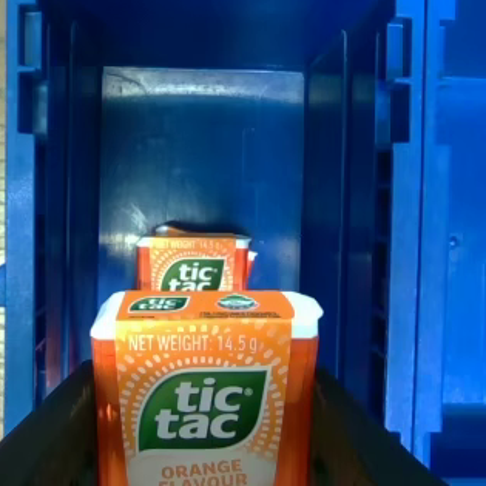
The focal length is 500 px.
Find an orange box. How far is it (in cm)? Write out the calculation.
Pixel: (202, 354)
Edge pixels: (96, 388), (312, 388)
Size in pixels = 312 − 96 = 216 px
Physical size ≈ 3.3 cm
Distance = focal length × physical size / size in pixels = 500 × 3.3 / 216 = 7.6 cm
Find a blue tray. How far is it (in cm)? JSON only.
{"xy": [468, 213], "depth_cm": 19.8}
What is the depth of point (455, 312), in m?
0.199
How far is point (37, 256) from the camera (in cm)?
11.6
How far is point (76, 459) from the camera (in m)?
0.076
